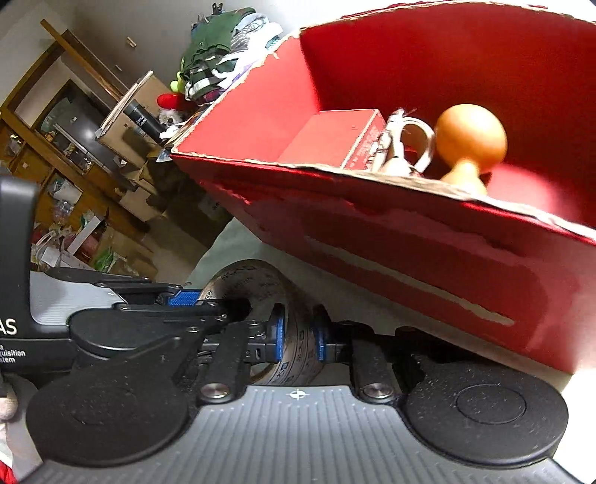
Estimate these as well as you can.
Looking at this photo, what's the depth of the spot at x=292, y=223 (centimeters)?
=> Approx. 14.5 centimeters.
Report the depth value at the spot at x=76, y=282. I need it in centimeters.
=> Approx. 13.2 centimeters.
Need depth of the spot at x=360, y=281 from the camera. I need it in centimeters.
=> Approx. 18.0 centimeters.
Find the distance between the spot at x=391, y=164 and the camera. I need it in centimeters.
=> Approx. 17.8 centimeters.
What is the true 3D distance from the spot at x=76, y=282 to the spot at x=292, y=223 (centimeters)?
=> Approx. 14.2 centimeters.
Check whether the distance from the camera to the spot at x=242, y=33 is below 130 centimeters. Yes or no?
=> Yes.
